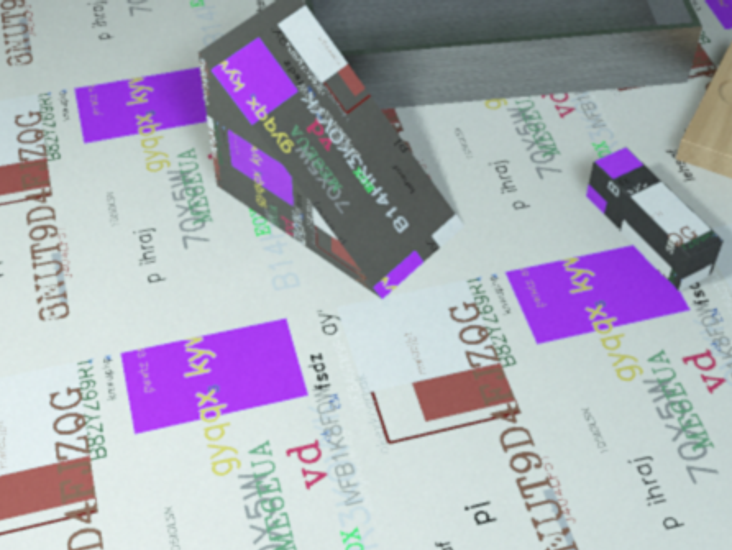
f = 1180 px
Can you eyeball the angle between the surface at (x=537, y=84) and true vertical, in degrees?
0

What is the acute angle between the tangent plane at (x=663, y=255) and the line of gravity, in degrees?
0

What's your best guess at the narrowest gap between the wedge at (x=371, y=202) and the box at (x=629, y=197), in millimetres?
85

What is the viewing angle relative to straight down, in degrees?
40

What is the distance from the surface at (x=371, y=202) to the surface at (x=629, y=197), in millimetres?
160

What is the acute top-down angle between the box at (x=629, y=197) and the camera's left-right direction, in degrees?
59

